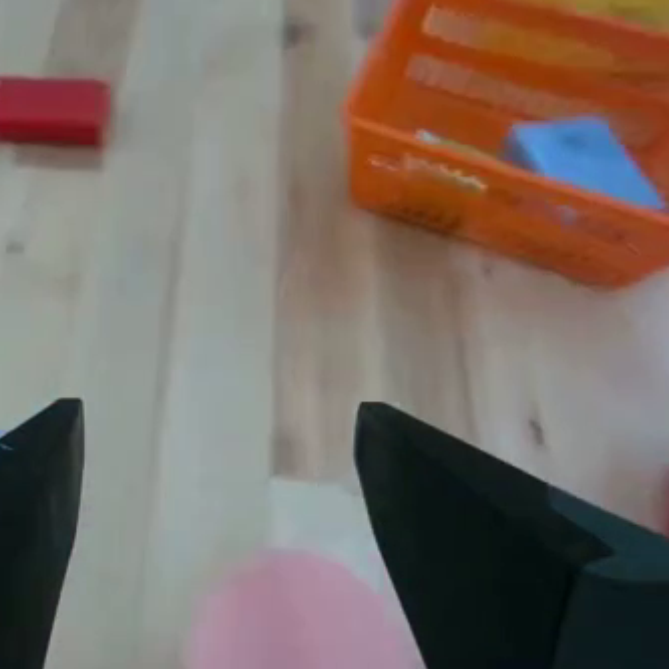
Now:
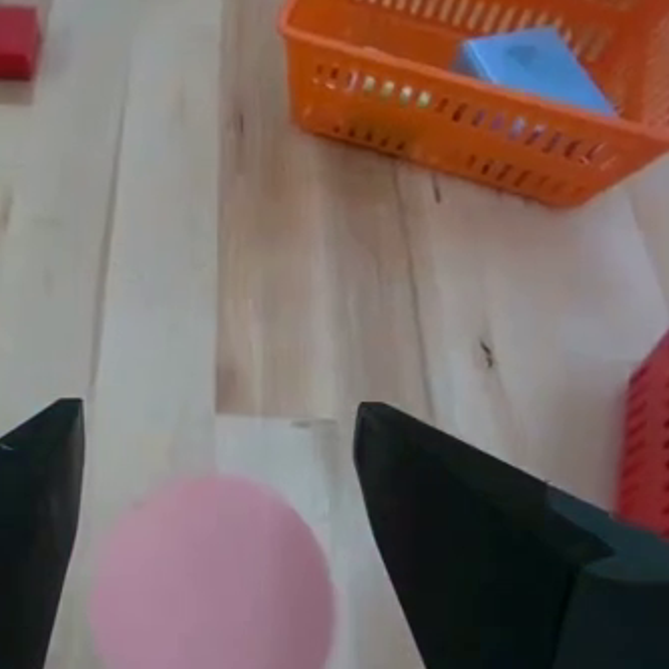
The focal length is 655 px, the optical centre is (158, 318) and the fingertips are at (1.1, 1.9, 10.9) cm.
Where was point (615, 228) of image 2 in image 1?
[659, 313]
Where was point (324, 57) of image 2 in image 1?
[381, 142]
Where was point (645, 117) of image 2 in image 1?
out of view
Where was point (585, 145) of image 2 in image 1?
[631, 236]
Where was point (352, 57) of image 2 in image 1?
[410, 145]
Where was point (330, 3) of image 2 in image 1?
[386, 86]
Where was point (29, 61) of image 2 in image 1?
[99, 130]
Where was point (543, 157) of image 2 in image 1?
[588, 243]
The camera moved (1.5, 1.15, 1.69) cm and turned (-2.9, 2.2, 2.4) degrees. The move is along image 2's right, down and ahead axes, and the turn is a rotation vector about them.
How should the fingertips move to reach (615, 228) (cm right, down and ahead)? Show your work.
Match in image 1: (659, 313)
Lens distortion: small
With the camera's turn undone = (659, 313) rotated by (2.9, -2.2, -2.4) degrees = (620, 260)
Parallax in y = 260 - 228 = 32 px
Pixels from centre = 260 - 318 = -58 px
Depth = (focal length · move down - pixels from centre · move ahead) / parallax = (655 · 1.15 - (-58) · 1.69) / 32 = (753.25 - (-98.02)) / 32 = 851.27 / 32 = 26.6 cm
Right of the camera ≈ 18.8 cm
Down from the camera ≈ -3.7 cm
Offset = (right, down, depth) - fingertips = (18.8, -3.7, 26.6) - (1.1, 1.9, 10.9) = (17.7, -5.6, 15.7) cm
Is that point where the fingertips would close? no
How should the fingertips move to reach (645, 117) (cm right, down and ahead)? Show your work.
Match in image 1: out of view, so can't triangulate
Estimated depth ≈ 25.4 cm
Right of the camera ≈ 19.1 cm
Down from the camera ≈ -7.9 cm
Offset = (right, down, depth) - fingertips = (19.1, -7.9, 25.4) - (1.1, 1.9, 10.9) = (18.0, -9.8, 14.5) cm
Is that point where the fingertips would close? no
